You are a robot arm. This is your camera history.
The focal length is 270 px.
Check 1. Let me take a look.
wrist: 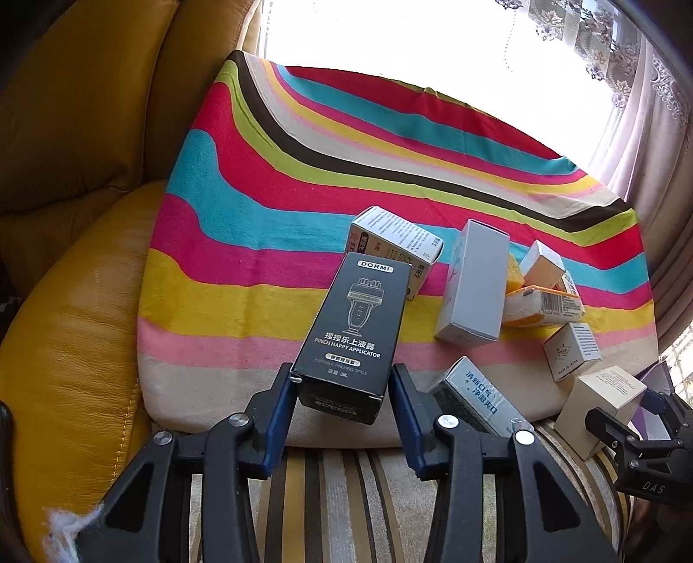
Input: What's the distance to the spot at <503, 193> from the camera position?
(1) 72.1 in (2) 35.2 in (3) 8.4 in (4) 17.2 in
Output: (4)
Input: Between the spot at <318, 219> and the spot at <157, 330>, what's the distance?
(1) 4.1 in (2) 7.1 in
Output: (2)
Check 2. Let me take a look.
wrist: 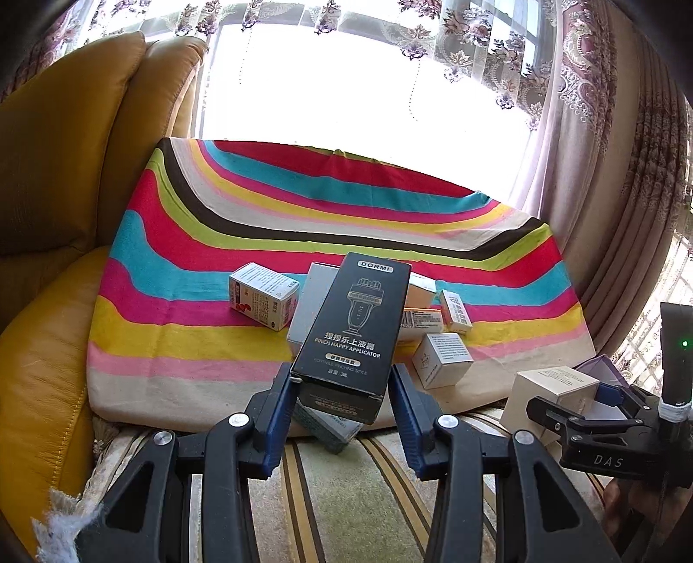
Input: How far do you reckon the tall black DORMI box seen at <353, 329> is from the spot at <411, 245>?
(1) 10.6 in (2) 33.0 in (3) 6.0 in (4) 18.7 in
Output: (4)
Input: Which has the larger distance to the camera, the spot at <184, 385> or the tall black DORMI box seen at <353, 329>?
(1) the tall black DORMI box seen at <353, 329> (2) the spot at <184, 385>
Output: (2)
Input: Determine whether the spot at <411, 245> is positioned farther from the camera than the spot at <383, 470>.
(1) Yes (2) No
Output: (1)
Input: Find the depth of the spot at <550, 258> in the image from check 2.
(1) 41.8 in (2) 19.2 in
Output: (2)
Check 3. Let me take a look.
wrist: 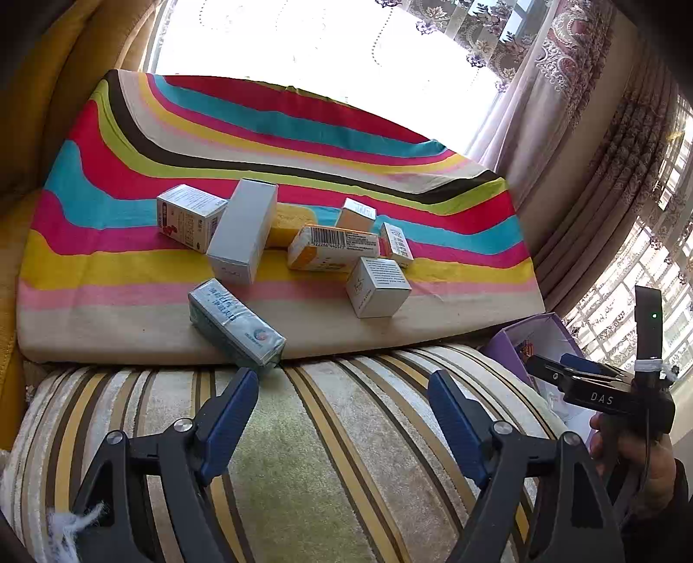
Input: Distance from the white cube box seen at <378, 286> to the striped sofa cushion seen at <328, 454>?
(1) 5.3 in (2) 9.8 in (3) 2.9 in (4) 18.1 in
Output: (1)
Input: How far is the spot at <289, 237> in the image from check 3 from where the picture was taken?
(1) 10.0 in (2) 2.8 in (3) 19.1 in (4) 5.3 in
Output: (1)
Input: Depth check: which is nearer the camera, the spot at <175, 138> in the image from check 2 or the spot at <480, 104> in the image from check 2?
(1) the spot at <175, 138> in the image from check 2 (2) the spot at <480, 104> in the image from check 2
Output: (1)
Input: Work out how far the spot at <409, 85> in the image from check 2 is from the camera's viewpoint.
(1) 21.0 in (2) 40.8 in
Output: (1)
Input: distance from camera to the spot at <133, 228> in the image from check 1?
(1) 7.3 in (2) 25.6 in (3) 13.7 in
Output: (1)
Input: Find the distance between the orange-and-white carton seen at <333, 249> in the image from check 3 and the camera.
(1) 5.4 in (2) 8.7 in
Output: (2)
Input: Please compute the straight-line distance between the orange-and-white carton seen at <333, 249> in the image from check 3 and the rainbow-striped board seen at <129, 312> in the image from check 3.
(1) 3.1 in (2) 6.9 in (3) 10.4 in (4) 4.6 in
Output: (2)
